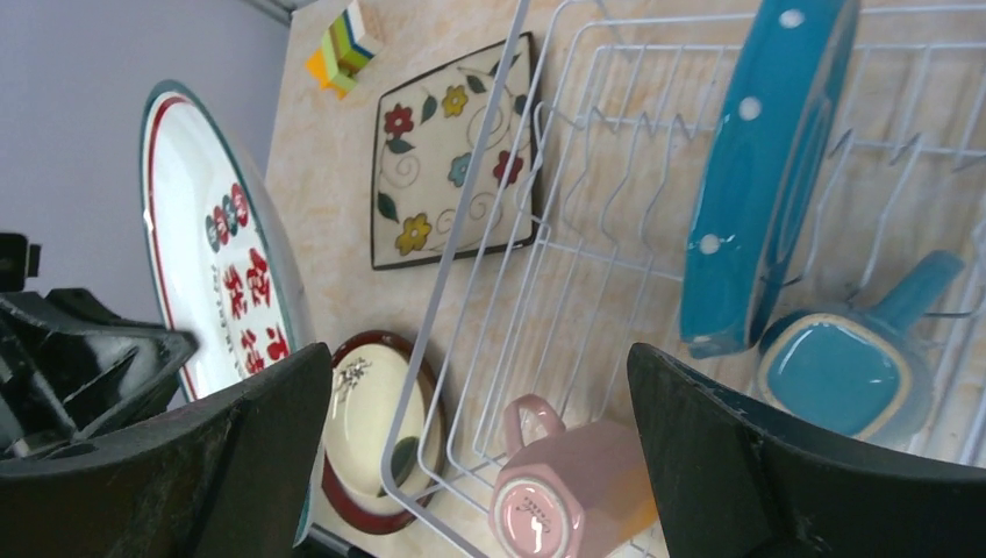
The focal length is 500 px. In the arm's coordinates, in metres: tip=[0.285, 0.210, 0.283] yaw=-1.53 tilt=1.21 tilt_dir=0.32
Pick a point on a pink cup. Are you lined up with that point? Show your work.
Pink cup: at (573, 506)
Spot straight below the gripper: (701, 385)
Error right in the image ≈ -0.040 m
Error up in the image ≈ -0.065 m
Image right, in the arm's axes = (cos(yaw), sin(yaw)) = (cos(-1.53), sin(-1.53)) = (0.041, -0.999)
Image up, in the arm's axes = (-sin(yaw), cos(yaw)) = (0.999, 0.041)
Move = error right × image right + error up × image up = -0.040 × (0.041, -0.999) + (-0.065) × (0.999, 0.041) = (-0.067, 0.037) m
Goal = tip + move = (0.285, 0.210) + (-0.067, 0.037) = (0.218, 0.247) m
Distance to move = √((-0.067)² + 0.037²) = 0.077 m
Lined up (within 0.02 m)? 0.077 ≥ 0.02, so no
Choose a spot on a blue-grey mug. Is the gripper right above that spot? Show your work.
Blue-grey mug: at (843, 372)
Spot straight below the gripper: (701, 385)
Error right in the image ≈ 0.087 m
Error up in the image ≈ -0.002 m
Image right, in the arm's axes = (cos(yaw), sin(yaw)) = (cos(-1.53), sin(-1.53)) = (0.041, -0.999)
Image up, in the arm's axes = (-sin(yaw), cos(yaw)) = (0.999, 0.041)
Move = error right × image right + error up × image up = 0.087 × (0.041, -0.999) + (-0.002) × (0.999, 0.041) = (0.002, -0.087) m
Goal = tip + move = (0.285, 0.210) + (0.002, -0.087) = (0.287, 0.123) m
Distance to move = √(0.002² + (-0.087)²) = 0.087 m
Lined up (within 0.02 m)? 0.087 ≥ 0.02, so no
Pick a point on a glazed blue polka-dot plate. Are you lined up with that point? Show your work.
Glazed blue polka-dot plate: at (788, 76)
Spot straight below the gripper: (701, 385)
Error right in the image ≈ 0.087 m
Error up in the image ≈ 0.096 m
Image right, in the arm's axes = (cos(yaw), sin(yaw)) = (cos(-1.53), sin(-1.53)) = (0.041, -0.999)
Image up, in the arm's axes = (-sin(yaw), cos(yaw)) = (0.999, 0.041)
Move = error right × image right + error up × image up = 0.087 × (0.041, -0.999) + 0.096 × (0.999, 0.041) = (0.099, -0.083) m
Goal = tip + move = (0.285, 0.210) + (0.099, -0.083) = (0.384, 0.127) m
Distance to move = √(0.099² + (-0.083)²) = 0.129 m
Lined up (within 0.02 m)? 0.129 ≥ 0.02, so no
